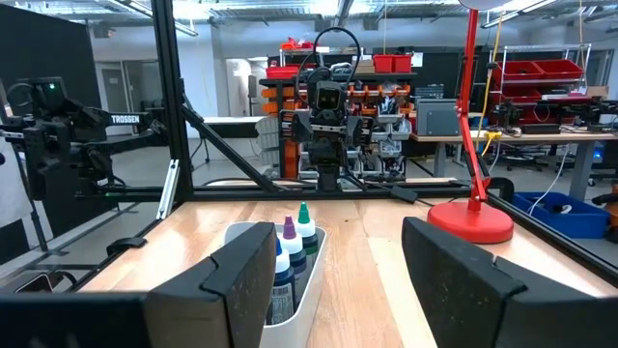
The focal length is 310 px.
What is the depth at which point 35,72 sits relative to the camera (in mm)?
2240

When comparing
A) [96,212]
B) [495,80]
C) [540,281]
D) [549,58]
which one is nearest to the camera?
[540,281]

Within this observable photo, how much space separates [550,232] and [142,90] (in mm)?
5566

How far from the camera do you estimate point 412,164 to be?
3.94m

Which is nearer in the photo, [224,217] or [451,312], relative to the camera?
[451,312]

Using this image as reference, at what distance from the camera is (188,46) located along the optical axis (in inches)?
199.38

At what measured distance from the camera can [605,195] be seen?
93.80 inches

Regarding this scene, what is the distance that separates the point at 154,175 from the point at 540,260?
12.689 ft

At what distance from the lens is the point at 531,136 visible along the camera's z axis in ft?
7.56

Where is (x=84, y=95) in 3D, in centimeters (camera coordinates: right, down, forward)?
(-198.2, -71.6, 270.1)

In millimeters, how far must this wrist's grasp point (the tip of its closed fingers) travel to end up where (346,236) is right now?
469

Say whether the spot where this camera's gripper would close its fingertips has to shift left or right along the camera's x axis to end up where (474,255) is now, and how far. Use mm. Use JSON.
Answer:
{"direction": "right", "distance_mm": 29}

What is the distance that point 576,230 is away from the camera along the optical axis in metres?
2.32

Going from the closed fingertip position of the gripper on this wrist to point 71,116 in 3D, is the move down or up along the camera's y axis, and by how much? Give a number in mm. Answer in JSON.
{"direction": "up", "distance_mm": 160}

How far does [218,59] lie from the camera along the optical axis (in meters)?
5.14

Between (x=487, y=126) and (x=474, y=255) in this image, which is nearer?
(x=474, y=255)

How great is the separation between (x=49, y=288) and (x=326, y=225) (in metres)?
0.43

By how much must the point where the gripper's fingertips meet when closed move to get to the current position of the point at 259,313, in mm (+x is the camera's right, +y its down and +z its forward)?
(-24, 17, -29)

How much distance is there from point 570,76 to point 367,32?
2.80 metres

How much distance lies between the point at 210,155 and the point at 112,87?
5.951 feet

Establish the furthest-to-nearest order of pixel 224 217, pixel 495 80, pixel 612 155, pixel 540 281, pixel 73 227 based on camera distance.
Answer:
pixel 495 80, pixel 612 155, pixel 73 227, pixel 224 217, pixel 540 281

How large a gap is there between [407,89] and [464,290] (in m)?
2.42

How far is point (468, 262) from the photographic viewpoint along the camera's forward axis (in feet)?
0.23

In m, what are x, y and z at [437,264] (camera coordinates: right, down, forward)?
(0.034, 0.023, 0.082)

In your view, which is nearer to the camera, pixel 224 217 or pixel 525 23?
pixel 224 217

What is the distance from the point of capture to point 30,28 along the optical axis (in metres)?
2.23

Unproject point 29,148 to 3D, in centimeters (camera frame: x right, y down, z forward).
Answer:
(-60.3, -6.1, 66.1)
